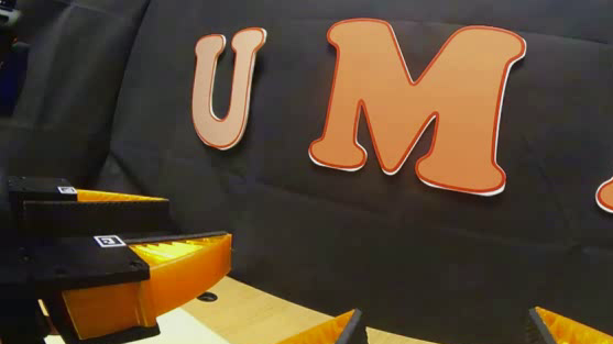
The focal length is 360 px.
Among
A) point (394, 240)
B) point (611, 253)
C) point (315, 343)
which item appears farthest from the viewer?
point (394, 240)

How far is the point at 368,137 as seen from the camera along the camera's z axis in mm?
632

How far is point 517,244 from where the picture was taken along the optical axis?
0.51 meters

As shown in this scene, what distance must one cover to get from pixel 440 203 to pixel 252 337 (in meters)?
0.49

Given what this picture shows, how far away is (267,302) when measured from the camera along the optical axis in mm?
813

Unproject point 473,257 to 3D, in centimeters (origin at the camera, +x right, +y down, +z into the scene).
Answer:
(28.2, 17.6, 55.3)

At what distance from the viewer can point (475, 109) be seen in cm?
51.7

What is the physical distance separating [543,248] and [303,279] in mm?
513

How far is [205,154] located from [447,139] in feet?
2.00

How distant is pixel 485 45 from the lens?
0.50 m

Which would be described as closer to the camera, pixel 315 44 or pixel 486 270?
pixel 486 270

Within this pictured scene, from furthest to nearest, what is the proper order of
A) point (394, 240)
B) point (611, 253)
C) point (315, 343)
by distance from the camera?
point (394, 240), point (611, 253), point (315, 343)

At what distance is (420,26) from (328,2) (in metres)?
0.23

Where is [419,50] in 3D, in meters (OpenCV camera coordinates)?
(0.187, -0.246, 0.568)

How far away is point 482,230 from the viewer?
537 mm

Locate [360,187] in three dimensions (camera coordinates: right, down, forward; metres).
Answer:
(0.100, 0.032, 0.655)

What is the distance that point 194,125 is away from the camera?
36.12 inches

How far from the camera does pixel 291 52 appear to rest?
0.73 meters

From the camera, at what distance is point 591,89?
410 mm

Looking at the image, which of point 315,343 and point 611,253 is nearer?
point 315,343

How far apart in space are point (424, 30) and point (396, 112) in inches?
7.09

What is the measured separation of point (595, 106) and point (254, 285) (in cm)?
87.8

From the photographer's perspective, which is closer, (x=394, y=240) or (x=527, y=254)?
(x=527, y=254)
